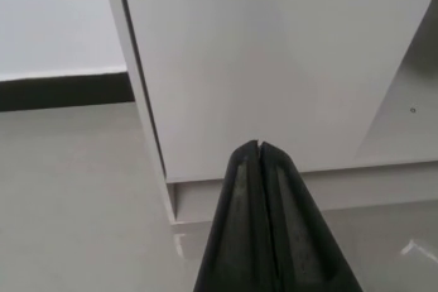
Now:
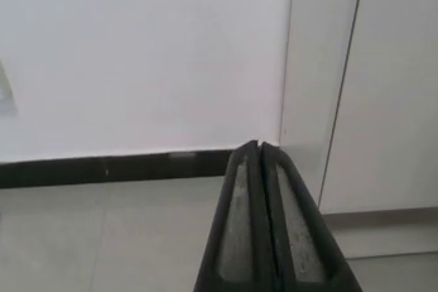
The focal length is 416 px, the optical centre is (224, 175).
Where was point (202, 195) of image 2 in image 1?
[69, 131]
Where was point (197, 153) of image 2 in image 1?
[58, 79]
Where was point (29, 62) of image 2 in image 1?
out of view
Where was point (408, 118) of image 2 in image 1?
[254, 71]
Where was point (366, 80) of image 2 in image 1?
[169, 21]
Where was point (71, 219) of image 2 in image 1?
out of view
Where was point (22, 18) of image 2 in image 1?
out of view
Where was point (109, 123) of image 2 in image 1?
out of view
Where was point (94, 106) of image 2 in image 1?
out of view
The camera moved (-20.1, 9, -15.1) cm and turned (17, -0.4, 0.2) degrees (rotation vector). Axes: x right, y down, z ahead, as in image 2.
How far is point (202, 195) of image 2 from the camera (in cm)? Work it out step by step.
In image 1: (69, 131)
Lens distortion: small
Without the rotation = (69, 131) rotated by (-17, 0.4, -0.2) degrees = (70, 256)
Disparity in x = 70 - 202 = -132 px
Pixels from centre = 70 - 224 = -154 px
Depth = (focal length * move right - pixels from centre * move ahead) / disparity = (416 * (-20.1) - (-154) * (-15.1)) / (-132) = (-8361.6 - 2325.4) / (-132) = -10687 / (-132) = 81.0 cm
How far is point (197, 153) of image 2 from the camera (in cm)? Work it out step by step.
In image 1: (58, 79)
Lens distortion: small
Without the rotation = (58, 79) rotated by (-17, 0.4, -0.2) degrees = (65, 205)
Disparity in x = 65 - 197 = -132 px
Pixels from centre = 65 - 224 = -159 px
Depth = (focal length * move right - pixels from centre * move ahead) / disparity = (416 * (-20.1) - (-159) * (-15.1)) / (-132) = (-8361.6 - 2400.9) / (-132) = -10762.5 / (-132) = 81.5 cm
